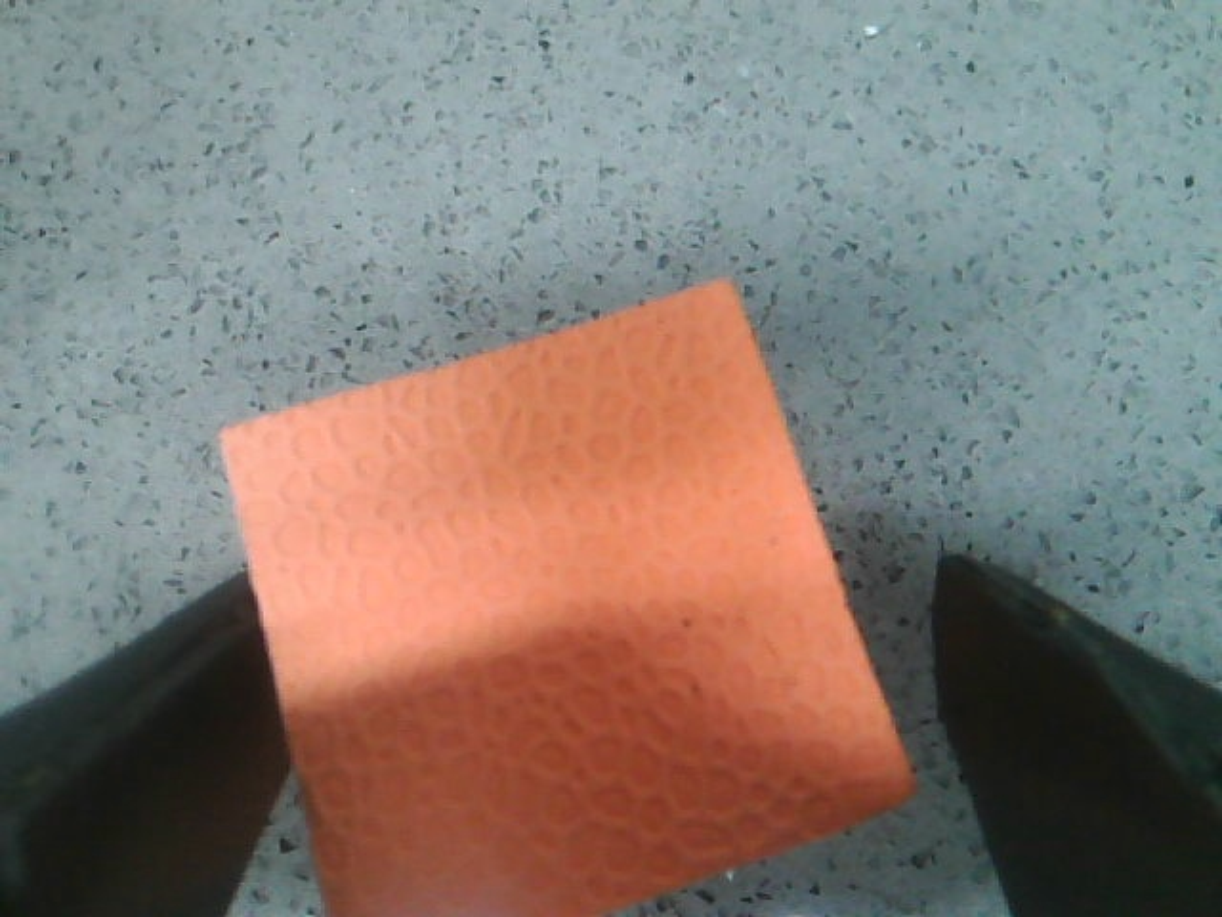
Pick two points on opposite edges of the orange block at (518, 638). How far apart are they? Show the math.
Physical span ≈ 5.7 cm
Edge pixels: (282, 709), (828, 546)
Apparent span = √((828 - 282)² + (709 - 546)²) = 570 px
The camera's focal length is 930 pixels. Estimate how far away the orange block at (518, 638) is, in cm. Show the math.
Distance = focal length · physical span / apparent span = 930 · 5.7 / 570 = 9.3 cm
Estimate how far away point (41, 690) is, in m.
0.153
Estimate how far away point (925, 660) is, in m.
0.155
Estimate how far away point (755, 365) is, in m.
0.103
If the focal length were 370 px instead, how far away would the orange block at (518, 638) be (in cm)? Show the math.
Distance = focal length · physical span / apparent span = 370 · 5.7 / 570 = 3.7 cm
